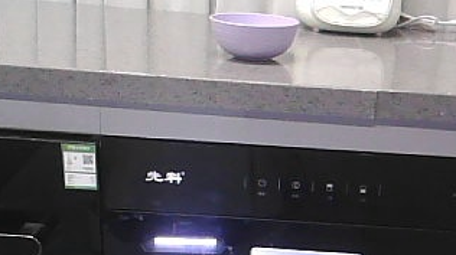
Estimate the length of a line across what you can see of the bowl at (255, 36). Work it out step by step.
Physical size ≈ 11.6 cm
Endpoints: (214, 36), (295, 36)
Apparent size = 295 - 214 = 81 px
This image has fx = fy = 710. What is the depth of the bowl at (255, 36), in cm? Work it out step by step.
Distance = focal length × physical size / apparent size = 710 × 11.6 / 81 = 101.7 cm
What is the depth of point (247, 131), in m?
0.957
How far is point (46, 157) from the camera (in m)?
0.962
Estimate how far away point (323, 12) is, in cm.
132.4
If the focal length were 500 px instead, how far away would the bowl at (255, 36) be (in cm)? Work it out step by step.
Distance = focal length × physical size / apparent size = 500 × 11.6 / 81 = 71.6 cm
